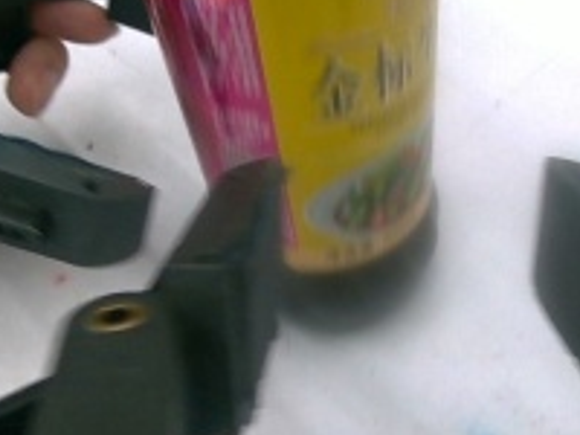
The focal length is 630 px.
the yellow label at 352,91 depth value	12.4cm
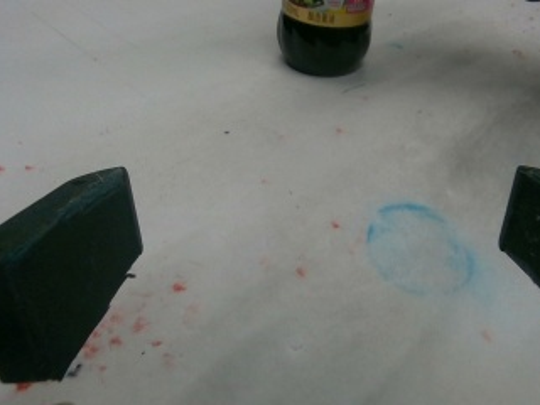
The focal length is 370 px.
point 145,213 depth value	19.8cm
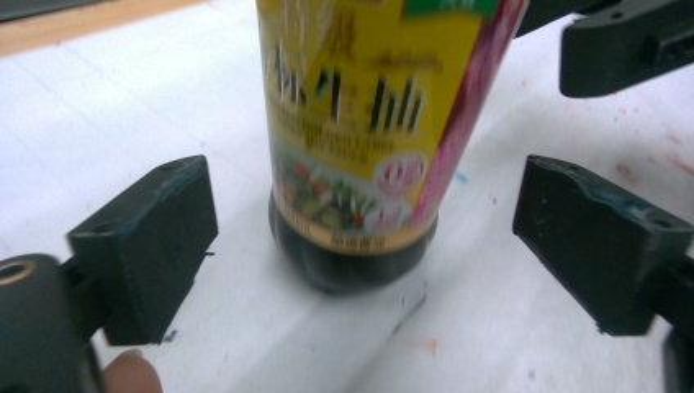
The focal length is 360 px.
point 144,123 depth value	24.7cm
